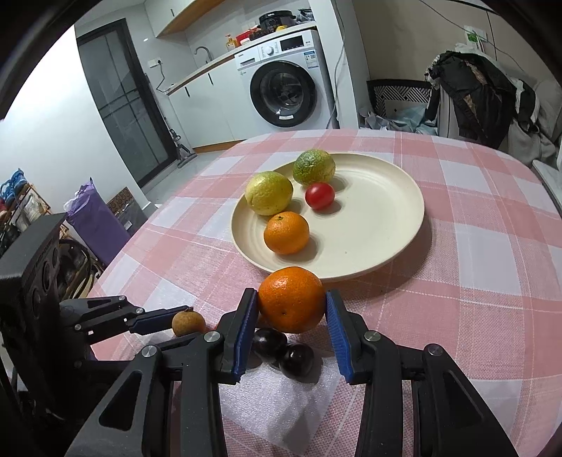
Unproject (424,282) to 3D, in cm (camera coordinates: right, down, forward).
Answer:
(11.3, 3.3, 15.5)

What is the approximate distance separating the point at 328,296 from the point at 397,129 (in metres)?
1.799

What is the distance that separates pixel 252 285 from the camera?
200 millimetres

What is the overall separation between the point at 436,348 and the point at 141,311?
23.4 centimetres

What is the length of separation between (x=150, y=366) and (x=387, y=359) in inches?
3.31

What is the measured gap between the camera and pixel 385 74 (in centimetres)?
167.2

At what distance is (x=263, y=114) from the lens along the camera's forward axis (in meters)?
1.668

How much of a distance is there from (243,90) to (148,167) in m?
1.585

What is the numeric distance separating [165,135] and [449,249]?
10.657 ft

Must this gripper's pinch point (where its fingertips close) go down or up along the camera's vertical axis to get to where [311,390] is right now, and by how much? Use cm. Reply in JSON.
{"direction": "down", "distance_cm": 6.5}

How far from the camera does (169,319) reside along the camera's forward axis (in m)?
0.173

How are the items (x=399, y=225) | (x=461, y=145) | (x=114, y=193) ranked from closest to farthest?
(x=399, y=225)
(x=461, y=145)
(x=114, y=193)

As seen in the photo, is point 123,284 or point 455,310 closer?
point 455,310

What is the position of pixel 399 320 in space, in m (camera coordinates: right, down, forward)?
(0.082, 0.058, 0.142)

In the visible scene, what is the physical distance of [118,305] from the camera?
0.169m

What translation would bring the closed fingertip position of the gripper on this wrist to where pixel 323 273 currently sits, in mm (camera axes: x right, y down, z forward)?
(27, -10, 57)

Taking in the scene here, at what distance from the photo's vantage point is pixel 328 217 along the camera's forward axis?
9.22 inches

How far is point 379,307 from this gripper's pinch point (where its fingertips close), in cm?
7.4

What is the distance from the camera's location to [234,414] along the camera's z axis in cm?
11.8

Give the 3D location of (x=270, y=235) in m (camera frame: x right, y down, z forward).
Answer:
(-0.019, -0.007, 0.196)

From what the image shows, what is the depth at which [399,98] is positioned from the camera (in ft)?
5.489

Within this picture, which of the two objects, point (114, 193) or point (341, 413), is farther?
point (114, 193)

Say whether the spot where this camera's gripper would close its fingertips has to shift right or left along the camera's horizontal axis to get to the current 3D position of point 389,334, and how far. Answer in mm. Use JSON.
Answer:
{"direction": "right", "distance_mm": 71}

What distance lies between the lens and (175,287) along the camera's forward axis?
0.732ft

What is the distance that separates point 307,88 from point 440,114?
101.1 centimetres

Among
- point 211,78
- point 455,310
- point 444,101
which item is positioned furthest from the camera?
point 211,78

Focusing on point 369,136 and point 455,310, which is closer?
point 455,310
